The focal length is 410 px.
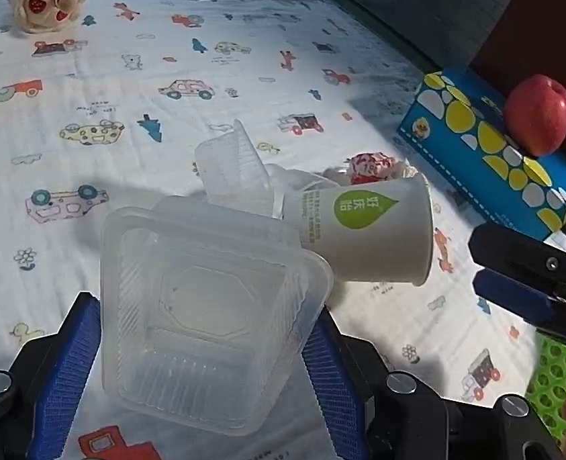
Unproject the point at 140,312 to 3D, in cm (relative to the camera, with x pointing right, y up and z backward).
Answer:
(-4.4, -2.7, -12.5)

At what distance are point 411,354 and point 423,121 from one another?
27.5cm

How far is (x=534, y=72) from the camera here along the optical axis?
46.2 centimetres

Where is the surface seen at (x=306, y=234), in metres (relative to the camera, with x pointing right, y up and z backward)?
(0.013, -0.003, -0.225)

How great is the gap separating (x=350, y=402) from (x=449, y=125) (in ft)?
1.319

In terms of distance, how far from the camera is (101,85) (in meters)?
0.315

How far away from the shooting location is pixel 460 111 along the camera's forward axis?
404 mm

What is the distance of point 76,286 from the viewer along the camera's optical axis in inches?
8.20

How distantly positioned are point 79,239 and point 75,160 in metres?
0.067

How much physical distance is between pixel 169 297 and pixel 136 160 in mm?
188

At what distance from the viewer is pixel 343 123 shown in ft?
1.422

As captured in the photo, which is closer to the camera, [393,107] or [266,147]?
[266,147]

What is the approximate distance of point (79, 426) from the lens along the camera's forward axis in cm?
16.6

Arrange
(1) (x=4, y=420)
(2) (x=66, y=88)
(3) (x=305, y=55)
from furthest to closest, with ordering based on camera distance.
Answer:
(3) (x=305, y=55) > (2) (x=66, y=88) > (1) (x=4, y=420)

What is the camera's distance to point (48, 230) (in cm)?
22.0

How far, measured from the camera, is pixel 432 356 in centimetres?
28.4

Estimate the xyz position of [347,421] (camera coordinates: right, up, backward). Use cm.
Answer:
(1.5, -4.1, -8.2)

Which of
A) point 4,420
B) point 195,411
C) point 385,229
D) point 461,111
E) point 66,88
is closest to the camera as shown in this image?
point 4,420

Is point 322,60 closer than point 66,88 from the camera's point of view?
No

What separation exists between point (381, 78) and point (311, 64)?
0.411 feet

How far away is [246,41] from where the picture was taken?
1.541 ft

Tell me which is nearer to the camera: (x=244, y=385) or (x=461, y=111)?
(x=244, y=385)

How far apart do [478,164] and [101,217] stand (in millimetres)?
377
